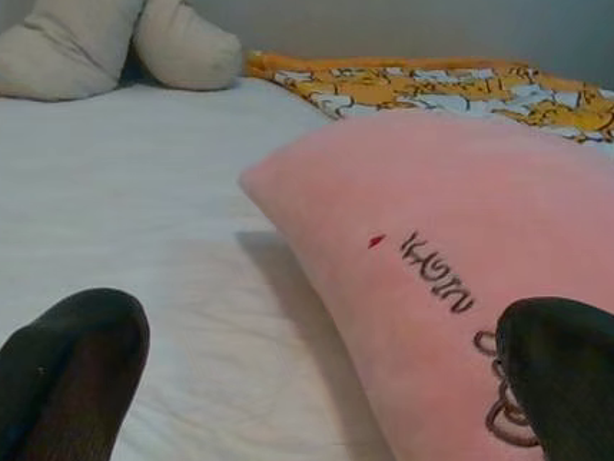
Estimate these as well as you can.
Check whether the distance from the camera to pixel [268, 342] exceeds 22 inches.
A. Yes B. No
B
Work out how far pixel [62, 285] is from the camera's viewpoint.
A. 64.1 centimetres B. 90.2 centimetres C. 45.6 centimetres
C
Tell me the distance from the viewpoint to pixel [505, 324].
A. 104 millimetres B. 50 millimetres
A
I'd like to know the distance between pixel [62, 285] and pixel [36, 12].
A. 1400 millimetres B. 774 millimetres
B
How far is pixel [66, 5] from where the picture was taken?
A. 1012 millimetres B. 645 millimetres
A
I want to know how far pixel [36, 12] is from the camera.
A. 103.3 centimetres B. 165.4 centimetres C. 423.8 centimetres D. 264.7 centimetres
A
